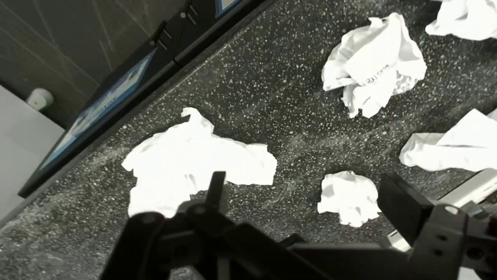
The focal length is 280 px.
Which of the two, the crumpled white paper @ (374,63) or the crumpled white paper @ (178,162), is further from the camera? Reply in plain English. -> When the crumpled white paper @ (374,63) and the crumpled white paper @ (178,162) are compared by camera distance, the farther is the crumpled white paper @ (178,162).
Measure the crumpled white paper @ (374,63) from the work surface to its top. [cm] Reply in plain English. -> The crumpled white paper @ (374,63) rises 4.5 cm from the work surface.
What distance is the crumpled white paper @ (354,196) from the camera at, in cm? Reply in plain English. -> Relative to the camera, the crumpled white paper @ (354,196) sits at a depth of 35.4 cm.
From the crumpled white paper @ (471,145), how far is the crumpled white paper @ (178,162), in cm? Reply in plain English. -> The distance from the crumpled white paper @ (471,145) to the crumpled white paper @ (178,162) is 31.1 cm.
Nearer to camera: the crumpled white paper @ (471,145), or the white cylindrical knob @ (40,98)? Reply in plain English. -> Between the crumpled white paper @ (471,145) and the white cylindrical knob @ (40,98), the one closer to the camera is the crumpled white paper.
